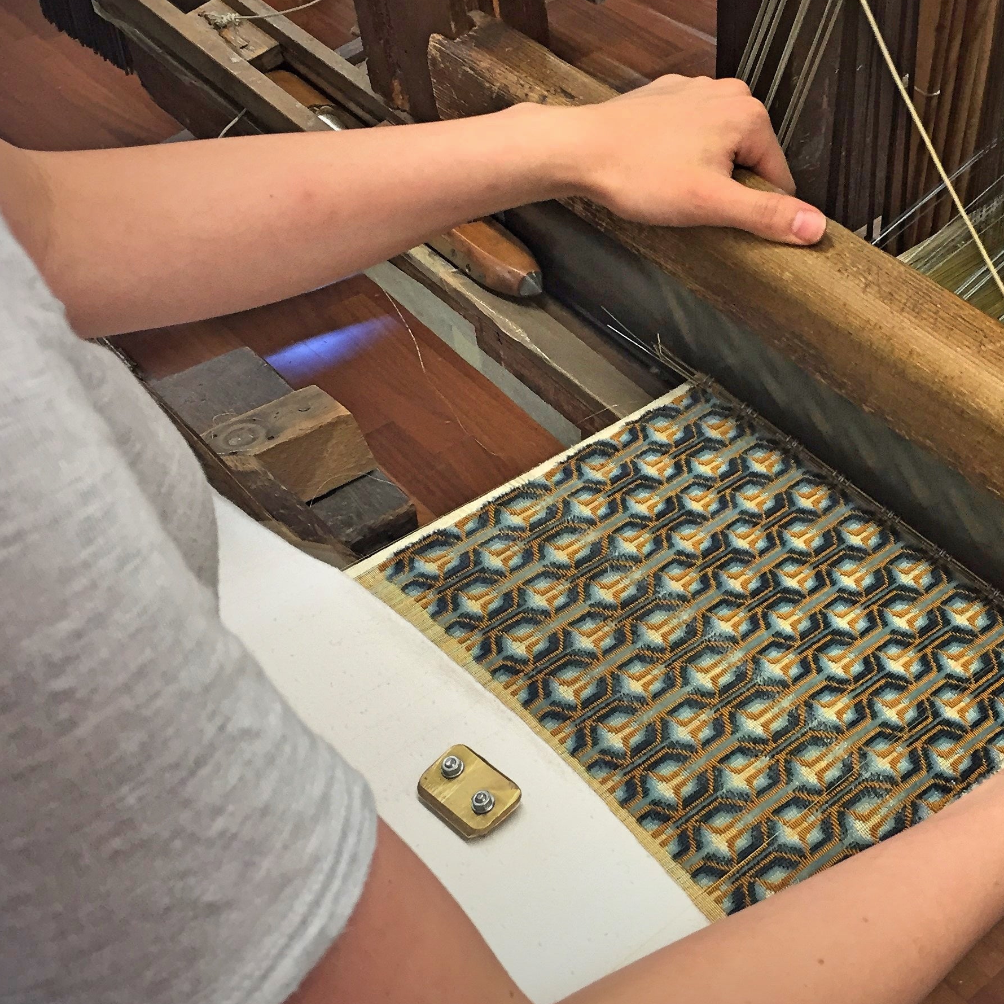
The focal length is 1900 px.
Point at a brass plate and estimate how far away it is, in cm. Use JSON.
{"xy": [466, 789], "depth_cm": 97.9}
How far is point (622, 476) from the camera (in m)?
1.142
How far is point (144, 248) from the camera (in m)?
0.946
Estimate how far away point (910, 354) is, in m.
1.017
